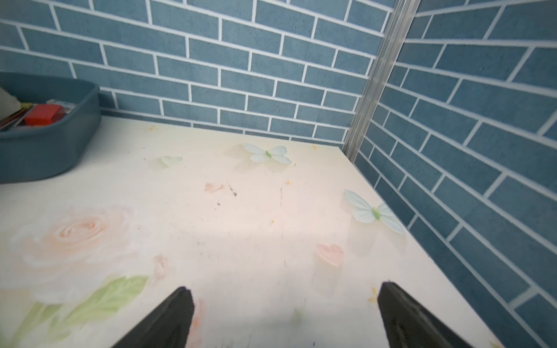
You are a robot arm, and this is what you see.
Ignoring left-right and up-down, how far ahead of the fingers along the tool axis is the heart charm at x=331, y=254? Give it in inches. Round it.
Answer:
5 inches
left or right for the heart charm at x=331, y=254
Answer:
Right
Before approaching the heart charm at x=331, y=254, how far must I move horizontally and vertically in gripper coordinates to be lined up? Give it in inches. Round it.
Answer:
Right 2 inches; down 4 inches
